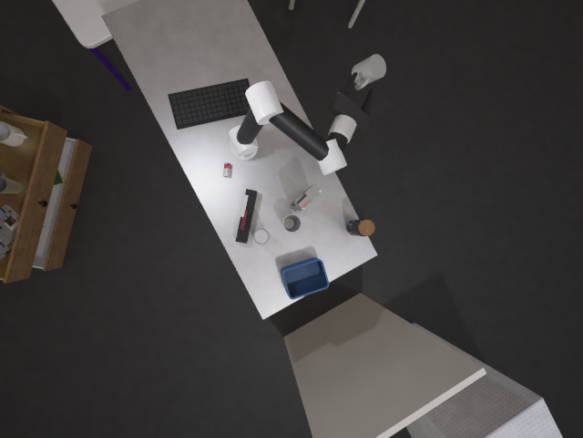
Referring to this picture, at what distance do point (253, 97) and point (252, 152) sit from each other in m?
0.363

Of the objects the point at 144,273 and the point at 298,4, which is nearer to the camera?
the point at 144,273

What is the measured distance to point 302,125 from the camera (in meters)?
0.866

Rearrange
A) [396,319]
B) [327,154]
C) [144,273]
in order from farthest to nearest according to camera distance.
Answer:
1. [144,273]
2. [396,319]
3. [327,154]

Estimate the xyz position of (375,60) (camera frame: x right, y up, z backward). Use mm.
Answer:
(261, 490, -973)

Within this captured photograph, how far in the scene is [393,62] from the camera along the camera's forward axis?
199.5 centimetres

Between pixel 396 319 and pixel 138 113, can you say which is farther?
pixel 138 113

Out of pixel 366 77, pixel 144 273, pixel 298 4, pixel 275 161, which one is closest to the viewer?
pixel 366 77

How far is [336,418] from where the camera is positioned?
1004mm

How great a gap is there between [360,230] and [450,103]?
4.810 feet

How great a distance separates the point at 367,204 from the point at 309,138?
116.1cm

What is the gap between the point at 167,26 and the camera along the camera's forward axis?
116.7cm

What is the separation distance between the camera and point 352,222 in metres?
1.185

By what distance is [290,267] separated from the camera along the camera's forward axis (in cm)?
113.2

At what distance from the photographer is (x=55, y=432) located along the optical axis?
1.696 metres

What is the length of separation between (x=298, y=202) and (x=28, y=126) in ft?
4.369

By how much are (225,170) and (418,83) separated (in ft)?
5.008

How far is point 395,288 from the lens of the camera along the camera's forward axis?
1.960m

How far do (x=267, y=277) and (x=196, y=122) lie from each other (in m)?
0.634

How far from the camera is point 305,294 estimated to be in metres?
1.133

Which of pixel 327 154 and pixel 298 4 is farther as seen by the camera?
pixel 298 4

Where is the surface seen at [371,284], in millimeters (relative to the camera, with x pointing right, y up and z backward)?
(493, -403, -1941)

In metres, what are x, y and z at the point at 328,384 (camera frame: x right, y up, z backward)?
(0.141, -0.631, -1.198)
